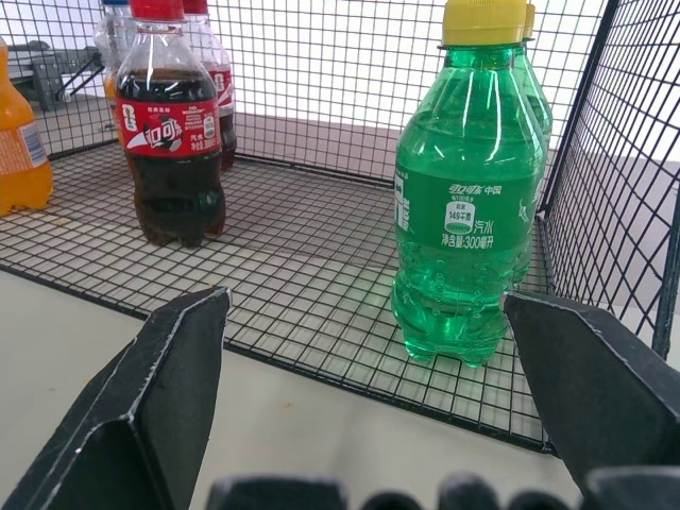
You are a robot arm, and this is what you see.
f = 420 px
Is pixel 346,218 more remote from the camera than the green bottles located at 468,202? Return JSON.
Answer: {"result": true}
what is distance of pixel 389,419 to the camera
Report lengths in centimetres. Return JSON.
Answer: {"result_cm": 18.5}
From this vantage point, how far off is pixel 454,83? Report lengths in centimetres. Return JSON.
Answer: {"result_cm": 16.5}
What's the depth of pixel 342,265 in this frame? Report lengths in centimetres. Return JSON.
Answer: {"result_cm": 29.5}
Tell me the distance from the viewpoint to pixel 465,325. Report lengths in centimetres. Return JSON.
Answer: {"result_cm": 20.0}
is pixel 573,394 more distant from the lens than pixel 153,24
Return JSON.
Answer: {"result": false}
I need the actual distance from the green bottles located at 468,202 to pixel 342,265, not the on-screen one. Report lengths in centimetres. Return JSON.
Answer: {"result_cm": 14.0}
